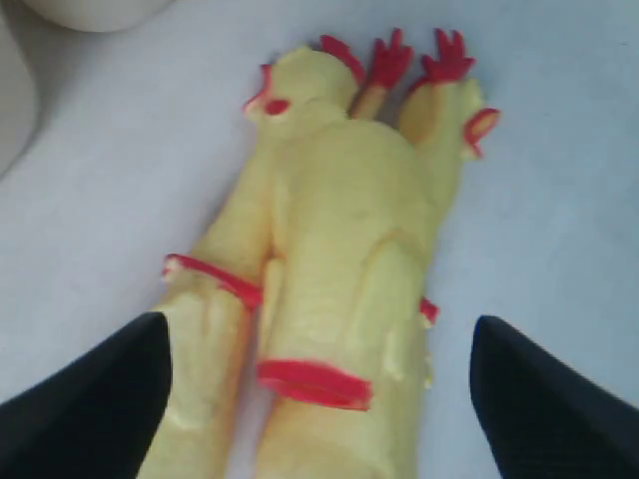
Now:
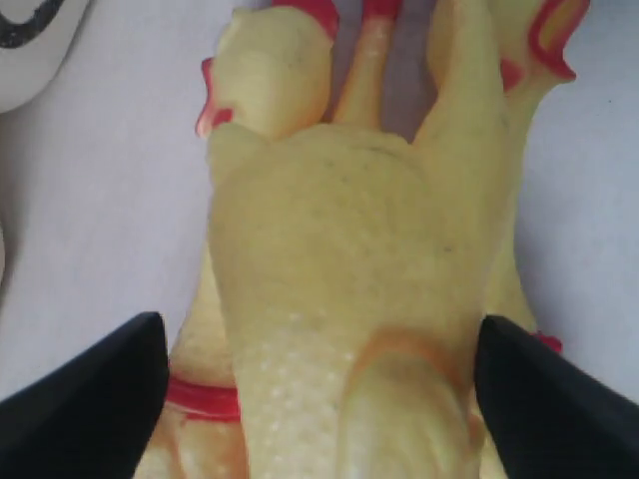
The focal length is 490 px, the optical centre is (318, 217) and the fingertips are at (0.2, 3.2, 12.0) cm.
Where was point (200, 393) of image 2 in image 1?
[227, 275]
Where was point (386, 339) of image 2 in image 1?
[398, 233]
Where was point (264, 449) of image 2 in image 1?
[306, 284]
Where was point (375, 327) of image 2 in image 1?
[394, 225]
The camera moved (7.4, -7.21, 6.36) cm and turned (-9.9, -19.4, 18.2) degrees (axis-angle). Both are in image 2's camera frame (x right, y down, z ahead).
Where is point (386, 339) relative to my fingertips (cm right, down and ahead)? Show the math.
Same point in image 1: (398, 233)
Lens distortion: small
Without the rotation = (398, 233) rotated by (9.9, 19.4, -18.2) degrees = (573, 87)
Shift in y = 87 - 339 = -252 px
Pixels from centre = 87 - 217 = -130 px
Depth = (focal length * move down - pixels from centre * move ahead) / shift = (490 * (-7.21) - (-130) * 6.36) / (-252) = (-3532.9 - (-826.8)) / (-252) = -2706.1 / (-252) = 10.7 cm
Right of the camera = (x - centre x) * depth / focal length = (386 - 318) * 10.7 / 490 = 1.5 cm
Down from the camera = (y - centre y) * depth / focal length = (339 - 217) * 10.7 / 490 = 2.7 cm
Offset = (right, down, depth) - fingertips = (1.5, 2.7, 10.7) - (0.2, 3.2, 12.0) = (1.3, -0.5, -1.3) cm
Between the fingers? yes
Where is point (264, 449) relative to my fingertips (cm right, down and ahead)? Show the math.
Same point in image 1: (306, 284)
Lens distortion: small
Without the rotation = (306, 284) rotated by (9.9, 19.4, -18.2) degrees = (483, 174)
Shift in y = 174 - 449 = -275 px
Pixels from centre = 174 - 217 = -43 px
Depth = (focal length * move down - pixels from centre * move ahead) / shift = (490 * (-7.21) - (-43) * 6.36) / (-275) = (-3532.9 - (-273.48)) / (-275) = -3259.42 / (-275) = 11.9 cm
Right of the camera = (x - centre x) * depth / focal length = (264 - 318) * 11.9 / 490 = -1.3 cm
Down from the camera = (y - centre y) * depth / focal length = (449 - 217) * 11.9 / 490 = 5.6 cm
Offset = (right, down, depth) - fingertips = (-1.3, 5.6, 11.9) - (0.2, 3.2, 12.0) = (-1.5, 2.4, -0.1) cm
Between the fingers? no
